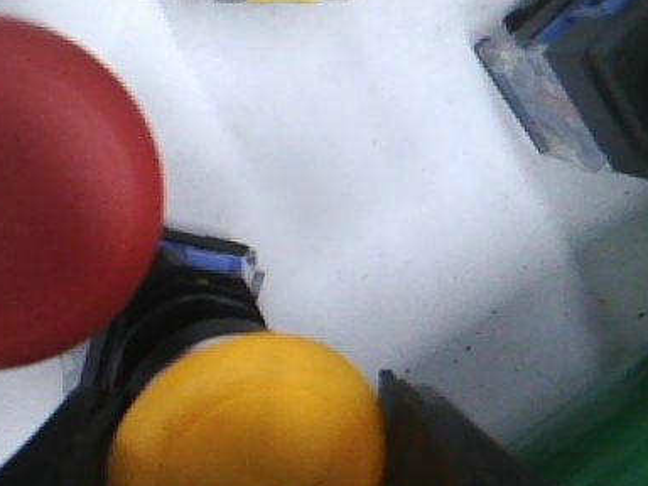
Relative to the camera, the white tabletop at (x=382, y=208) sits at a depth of 18.8 cm.
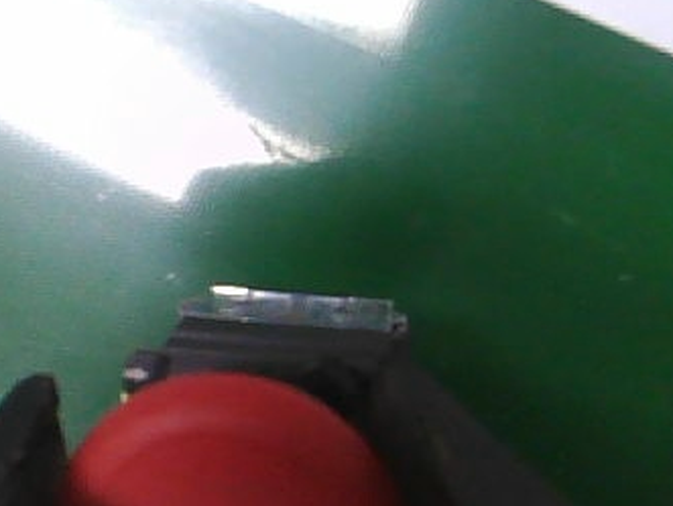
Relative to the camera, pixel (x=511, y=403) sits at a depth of 21.7 cm.
